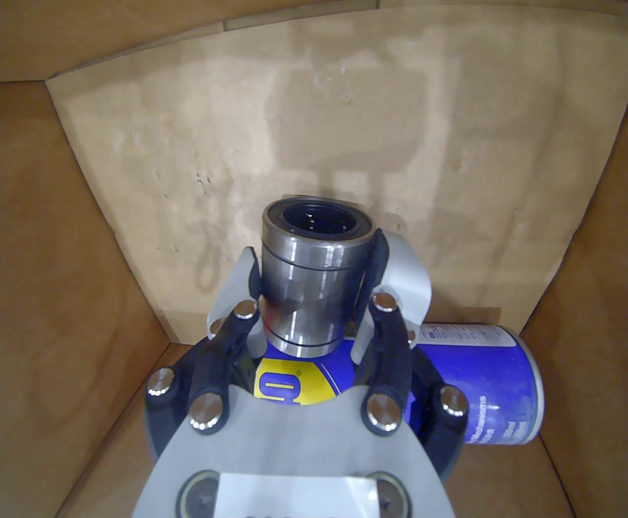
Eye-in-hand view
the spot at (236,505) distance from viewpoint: 45mm
